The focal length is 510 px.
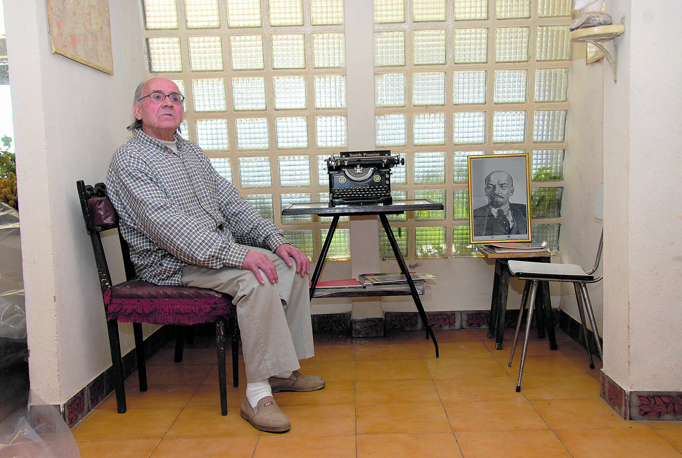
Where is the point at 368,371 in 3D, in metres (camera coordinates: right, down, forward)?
(0.15, 0.78, 2.80)

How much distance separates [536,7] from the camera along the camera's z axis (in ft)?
10.6

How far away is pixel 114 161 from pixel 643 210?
7.65ft

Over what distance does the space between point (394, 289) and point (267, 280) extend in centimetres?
96

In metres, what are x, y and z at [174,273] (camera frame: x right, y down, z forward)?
(-0.77, 0.20, 2.36)

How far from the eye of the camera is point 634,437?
80.0 inches

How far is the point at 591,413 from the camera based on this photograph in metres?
2.24

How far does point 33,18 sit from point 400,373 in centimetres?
239

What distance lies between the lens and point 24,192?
215 cm

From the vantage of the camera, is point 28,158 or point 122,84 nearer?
point 28,158

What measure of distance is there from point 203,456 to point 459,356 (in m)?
1.59

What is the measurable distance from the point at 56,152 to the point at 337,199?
1.45 meters

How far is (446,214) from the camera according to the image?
3414 millimetres

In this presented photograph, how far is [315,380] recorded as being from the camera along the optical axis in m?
2.61

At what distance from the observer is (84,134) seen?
8.14 feet

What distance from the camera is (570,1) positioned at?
321cm

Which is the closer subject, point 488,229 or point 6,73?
point 6,73

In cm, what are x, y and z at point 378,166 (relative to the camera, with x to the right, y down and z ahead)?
(22, -37, 299)

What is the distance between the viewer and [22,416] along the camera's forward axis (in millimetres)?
2062

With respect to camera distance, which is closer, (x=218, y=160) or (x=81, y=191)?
(x=81, y=191)

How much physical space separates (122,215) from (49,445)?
98 centimetres
